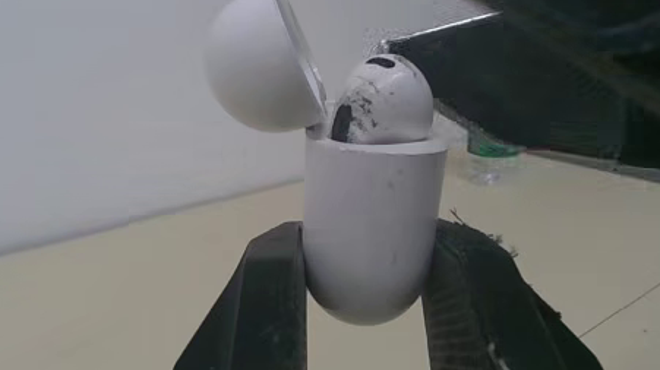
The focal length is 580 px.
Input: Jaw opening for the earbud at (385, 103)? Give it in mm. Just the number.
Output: 13
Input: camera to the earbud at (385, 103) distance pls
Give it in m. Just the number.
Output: 0.079
